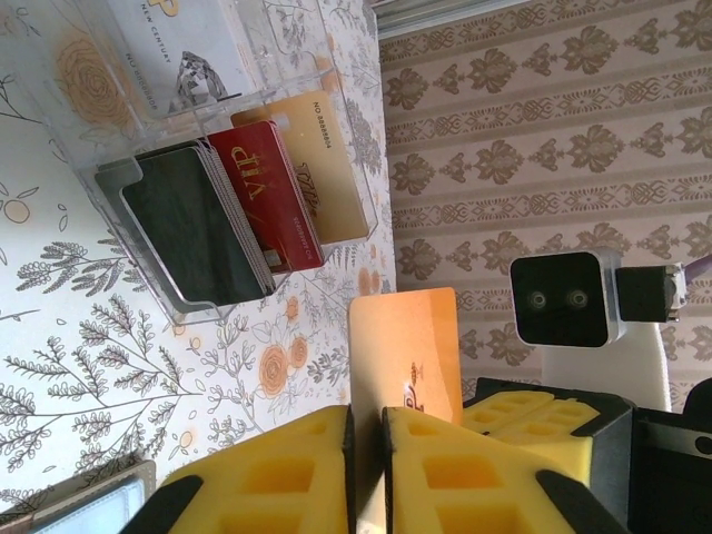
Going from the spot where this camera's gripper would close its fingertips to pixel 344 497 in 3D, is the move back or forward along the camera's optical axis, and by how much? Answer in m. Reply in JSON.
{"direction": "back", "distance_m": 0.030}

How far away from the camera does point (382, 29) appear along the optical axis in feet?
2.333

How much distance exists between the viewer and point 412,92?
0.710 meters

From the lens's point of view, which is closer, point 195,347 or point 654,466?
point 654,466

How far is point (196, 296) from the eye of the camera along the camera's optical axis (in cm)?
23.4

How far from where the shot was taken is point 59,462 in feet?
0.599

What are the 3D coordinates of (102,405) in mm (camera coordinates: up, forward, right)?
(-65, 203, -121)

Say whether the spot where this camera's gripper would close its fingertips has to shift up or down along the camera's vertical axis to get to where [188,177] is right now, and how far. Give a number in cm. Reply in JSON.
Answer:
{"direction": "up", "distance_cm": 7.6}

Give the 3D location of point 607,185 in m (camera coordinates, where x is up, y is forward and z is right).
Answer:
(0.117, 0.608, 0.351)

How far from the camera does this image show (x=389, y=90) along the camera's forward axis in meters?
0.724

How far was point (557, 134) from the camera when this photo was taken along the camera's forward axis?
630 mm

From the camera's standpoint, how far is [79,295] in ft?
0.639

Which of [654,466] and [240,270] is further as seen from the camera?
[240,270]

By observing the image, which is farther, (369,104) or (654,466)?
(369,104)

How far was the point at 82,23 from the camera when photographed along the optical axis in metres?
0.204

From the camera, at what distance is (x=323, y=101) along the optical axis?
222 mm

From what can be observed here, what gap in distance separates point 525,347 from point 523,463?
64.1cm

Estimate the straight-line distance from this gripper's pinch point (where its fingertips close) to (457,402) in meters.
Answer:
0.042

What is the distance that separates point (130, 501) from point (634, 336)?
0.777 feet

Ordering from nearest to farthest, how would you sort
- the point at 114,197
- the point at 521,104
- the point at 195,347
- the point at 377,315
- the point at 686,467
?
1. the point at 377,315
2. the point at 686,467
3. the point at 114,197
4. the point at 195,347
5. the point at 521,104

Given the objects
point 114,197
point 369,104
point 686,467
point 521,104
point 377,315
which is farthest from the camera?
point 521,104

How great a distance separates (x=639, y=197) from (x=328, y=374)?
49.2 cm

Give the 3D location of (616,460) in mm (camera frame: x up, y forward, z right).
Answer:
(-61, 136, 81)

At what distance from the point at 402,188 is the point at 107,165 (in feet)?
1.835

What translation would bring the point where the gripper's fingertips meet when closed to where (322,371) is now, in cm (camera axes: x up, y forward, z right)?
(-6.4, 32.0, -3.8)

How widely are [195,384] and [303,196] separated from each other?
5.12 inches

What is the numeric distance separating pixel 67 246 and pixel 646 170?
0.669m
